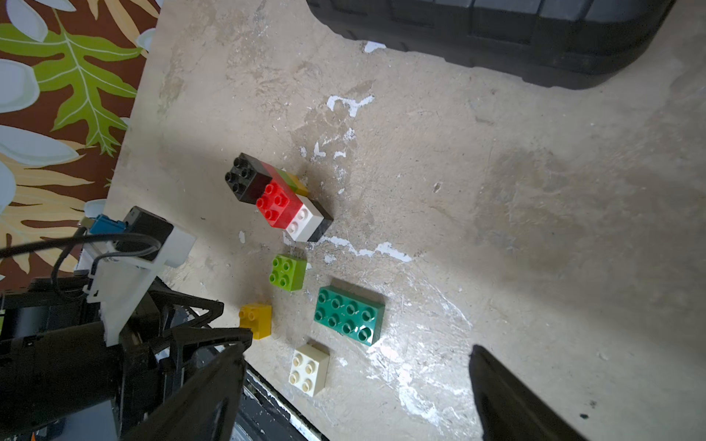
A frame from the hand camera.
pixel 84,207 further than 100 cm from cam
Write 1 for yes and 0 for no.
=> 0
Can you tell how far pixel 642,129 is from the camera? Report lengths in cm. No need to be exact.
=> 17 cm
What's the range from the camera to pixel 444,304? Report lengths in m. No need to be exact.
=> 0.21 m
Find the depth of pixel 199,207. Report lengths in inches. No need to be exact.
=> 15 in
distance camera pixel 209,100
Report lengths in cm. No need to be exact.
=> 41 cm
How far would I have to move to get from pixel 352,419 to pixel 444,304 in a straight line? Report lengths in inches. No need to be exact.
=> 5 in
